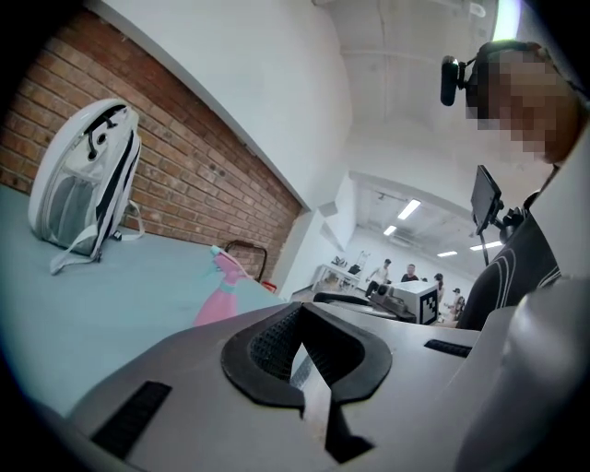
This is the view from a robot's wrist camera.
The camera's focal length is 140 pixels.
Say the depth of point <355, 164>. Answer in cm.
166.9 centimeters
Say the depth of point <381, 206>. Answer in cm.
394.6 centimeters
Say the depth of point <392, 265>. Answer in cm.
497.4 centimeters
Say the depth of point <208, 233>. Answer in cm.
80.6 centimeters
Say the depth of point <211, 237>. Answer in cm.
83.1 centimeters
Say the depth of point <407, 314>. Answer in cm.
14.9 centimeters
